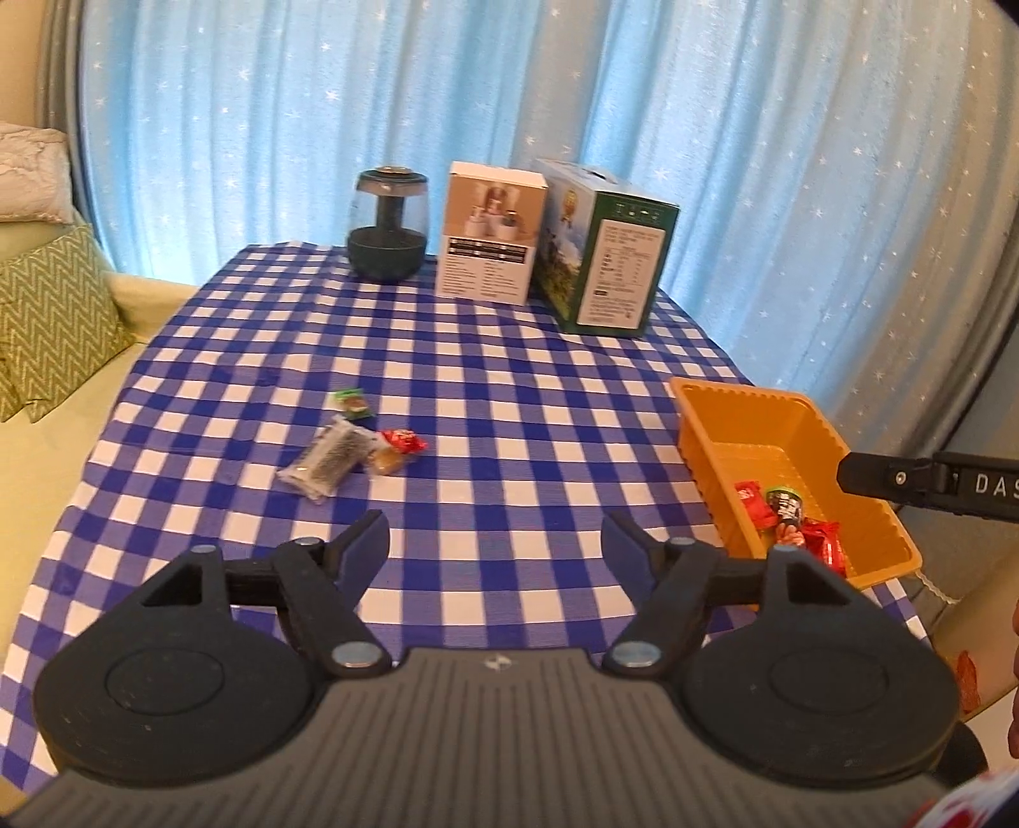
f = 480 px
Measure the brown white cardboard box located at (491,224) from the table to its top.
About 18.0 cm
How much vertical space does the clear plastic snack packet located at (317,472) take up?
About 2.1 cm
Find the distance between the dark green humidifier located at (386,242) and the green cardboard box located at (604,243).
About 31.7 cm
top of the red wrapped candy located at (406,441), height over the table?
About 2.7 cm
